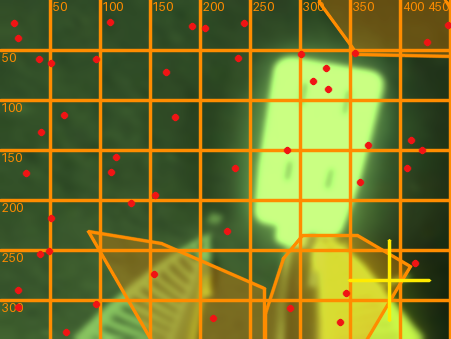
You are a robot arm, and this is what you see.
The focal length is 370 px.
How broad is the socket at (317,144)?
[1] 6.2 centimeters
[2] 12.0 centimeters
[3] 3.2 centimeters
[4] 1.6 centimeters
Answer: 3
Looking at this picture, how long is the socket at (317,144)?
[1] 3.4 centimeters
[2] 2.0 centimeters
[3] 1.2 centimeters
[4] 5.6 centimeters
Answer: 4
